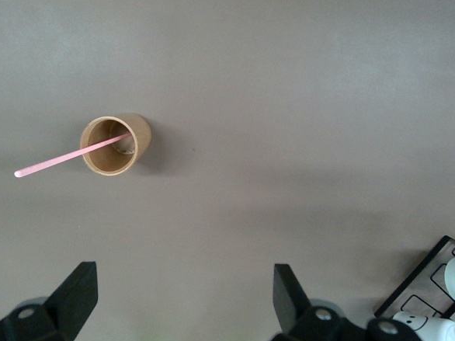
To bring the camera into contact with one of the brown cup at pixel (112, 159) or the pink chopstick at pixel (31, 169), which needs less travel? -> The pink chopstick
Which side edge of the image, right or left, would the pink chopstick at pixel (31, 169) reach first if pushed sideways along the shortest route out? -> Left
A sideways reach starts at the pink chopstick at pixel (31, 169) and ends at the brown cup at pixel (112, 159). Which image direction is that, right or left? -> Right
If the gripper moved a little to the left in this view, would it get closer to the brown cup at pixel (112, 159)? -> Yes
